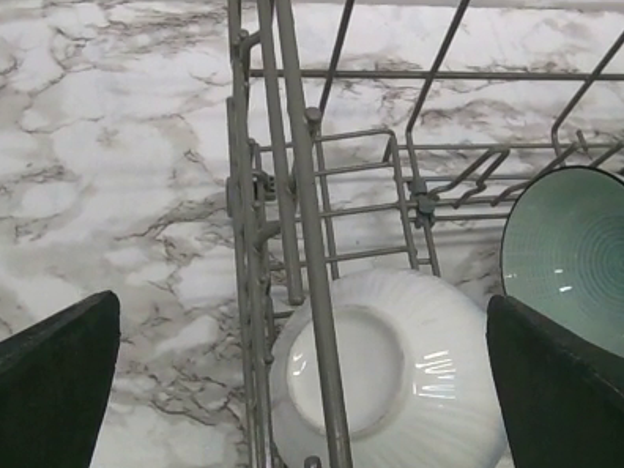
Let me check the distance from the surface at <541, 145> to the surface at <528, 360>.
Roughly 39.5 cm in a straight line.
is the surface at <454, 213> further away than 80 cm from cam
no
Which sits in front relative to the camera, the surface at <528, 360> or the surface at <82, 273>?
The surface at <528, 360> sits closer.
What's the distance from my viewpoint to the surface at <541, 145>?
Estimated at 47.6 cm.
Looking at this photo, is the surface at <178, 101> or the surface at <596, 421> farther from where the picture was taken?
the surface at <178, 101>
